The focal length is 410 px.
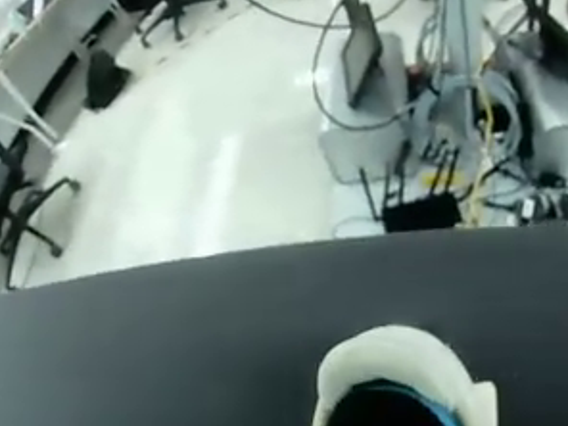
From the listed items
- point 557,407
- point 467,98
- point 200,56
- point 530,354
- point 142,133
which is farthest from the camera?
point 200,56

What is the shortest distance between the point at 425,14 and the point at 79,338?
6.422ft

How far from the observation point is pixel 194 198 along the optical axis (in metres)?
1.53

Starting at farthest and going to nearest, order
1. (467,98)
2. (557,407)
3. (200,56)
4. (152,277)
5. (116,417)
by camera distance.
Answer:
(200,56), (467,98), (152,277), (116,417), (557,407)

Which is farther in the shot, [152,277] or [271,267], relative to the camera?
[152,277]

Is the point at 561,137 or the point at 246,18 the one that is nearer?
the point at 561,137

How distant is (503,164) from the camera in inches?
36.76

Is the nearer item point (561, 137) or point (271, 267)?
point (271, 267)

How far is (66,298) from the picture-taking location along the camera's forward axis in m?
0.39

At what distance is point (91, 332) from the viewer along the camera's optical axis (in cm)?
34.3

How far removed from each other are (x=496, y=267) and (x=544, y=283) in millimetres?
33

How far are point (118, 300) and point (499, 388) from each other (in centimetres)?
32.0

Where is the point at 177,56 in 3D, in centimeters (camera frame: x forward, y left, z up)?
(236.1, 70.1, 98.6)

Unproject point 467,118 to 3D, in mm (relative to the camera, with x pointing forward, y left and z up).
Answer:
(985, -467, 271)

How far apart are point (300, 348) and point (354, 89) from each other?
0.83 m

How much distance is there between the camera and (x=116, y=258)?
156.2 cm

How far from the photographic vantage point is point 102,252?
1621mm

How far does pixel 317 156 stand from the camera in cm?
139.0

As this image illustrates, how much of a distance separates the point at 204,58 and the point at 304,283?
2.20 metres

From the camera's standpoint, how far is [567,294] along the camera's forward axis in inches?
7.97

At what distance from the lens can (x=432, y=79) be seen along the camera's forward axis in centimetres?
93.1

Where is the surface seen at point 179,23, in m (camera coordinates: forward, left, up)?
(2.678, 0.821, 1.386)

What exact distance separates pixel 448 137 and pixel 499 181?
0.20 metres
